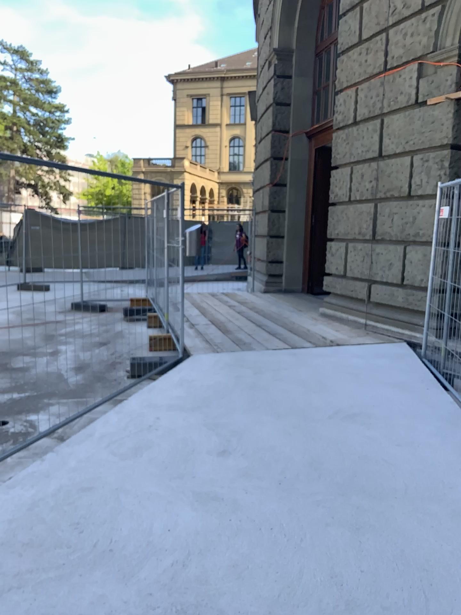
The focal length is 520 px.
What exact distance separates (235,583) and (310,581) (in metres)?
0.31

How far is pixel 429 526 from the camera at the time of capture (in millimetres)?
2494

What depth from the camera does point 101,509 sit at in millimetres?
2652

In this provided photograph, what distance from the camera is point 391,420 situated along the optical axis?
371 centimetres

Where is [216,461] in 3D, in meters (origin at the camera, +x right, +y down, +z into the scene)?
(-0.08, 0.98, 3.15)

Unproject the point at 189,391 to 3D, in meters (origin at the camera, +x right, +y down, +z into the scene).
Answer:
(-0.33, 0.76, 4.33)

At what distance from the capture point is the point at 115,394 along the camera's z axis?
15.7ft

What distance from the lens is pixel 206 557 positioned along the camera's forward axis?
230cm

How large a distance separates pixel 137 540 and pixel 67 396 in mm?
2566

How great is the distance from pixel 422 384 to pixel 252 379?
1475 millimetres

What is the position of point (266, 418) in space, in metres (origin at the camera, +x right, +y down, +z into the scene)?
(0.27, 0.86, 3.78)

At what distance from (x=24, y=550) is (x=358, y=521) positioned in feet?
5.18

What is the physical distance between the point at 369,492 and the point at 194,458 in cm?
105

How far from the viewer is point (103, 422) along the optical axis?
146 inches

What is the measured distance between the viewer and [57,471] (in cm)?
305

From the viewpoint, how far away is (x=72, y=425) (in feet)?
13.2

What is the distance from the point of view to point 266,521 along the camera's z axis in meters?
2.55
